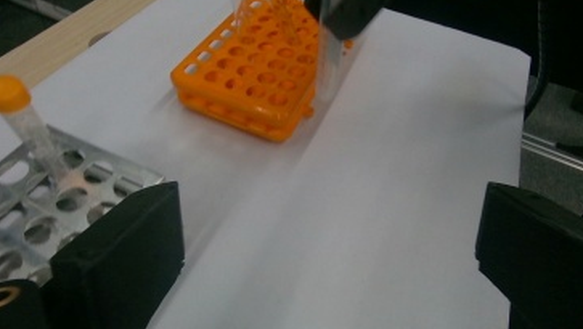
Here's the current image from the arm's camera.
nearest to cam (the surface at <397, 119>|the metal rack @ <29, 215>) - the metal rack @ <29, 215>
distance between the metal rack @ <29, 215> and the orange rack @ <254, 71> - 22 cm
distance between the surface at <285, 185> and the surface at <397, 119> - 15 cm
depth at the surface at <448, 53> - 47 cm
closer to viewer the surface at <562, 137> vs the surface at <285, 185> - the surface at <285, 185>
the surface at <429, 39>/the surface at <419, 142> farther from lens - the surface at <429, 39>
